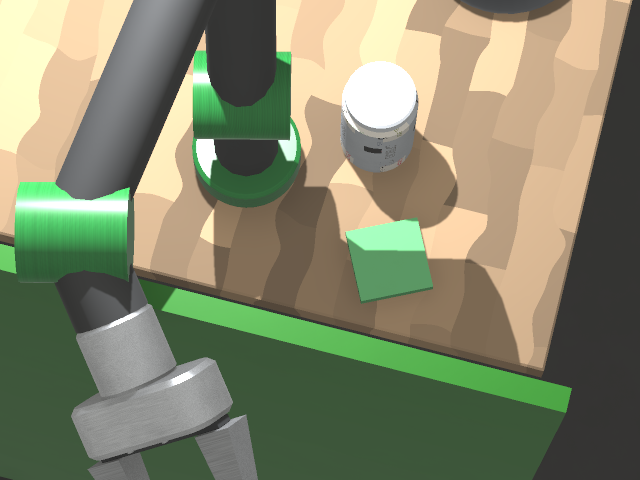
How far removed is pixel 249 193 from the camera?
2225mm

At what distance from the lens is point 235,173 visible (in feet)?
7.309

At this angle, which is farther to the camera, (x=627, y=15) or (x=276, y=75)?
(x=627, y=15)

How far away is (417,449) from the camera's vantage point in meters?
2.141

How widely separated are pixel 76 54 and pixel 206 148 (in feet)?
0.549

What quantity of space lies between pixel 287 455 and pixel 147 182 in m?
0.298

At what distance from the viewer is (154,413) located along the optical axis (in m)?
1.808

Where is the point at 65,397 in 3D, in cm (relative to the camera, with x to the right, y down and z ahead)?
(-24.5, 15.2, 233.7)

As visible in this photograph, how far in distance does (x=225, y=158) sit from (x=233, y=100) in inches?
5.86

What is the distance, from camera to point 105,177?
71.00 inches

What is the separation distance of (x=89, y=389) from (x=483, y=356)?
0.369 m

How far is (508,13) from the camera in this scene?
2.296 metres

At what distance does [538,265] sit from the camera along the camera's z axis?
2.244 metres

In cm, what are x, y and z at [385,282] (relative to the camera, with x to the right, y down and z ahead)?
(6.0, 3.9, 222.9)

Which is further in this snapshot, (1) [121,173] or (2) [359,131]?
(2) [359,131]

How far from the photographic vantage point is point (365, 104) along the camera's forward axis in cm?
215.0

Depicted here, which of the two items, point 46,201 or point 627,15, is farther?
point 627,15

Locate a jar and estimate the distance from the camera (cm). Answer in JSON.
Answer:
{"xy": [378, 116], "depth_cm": 214.7}
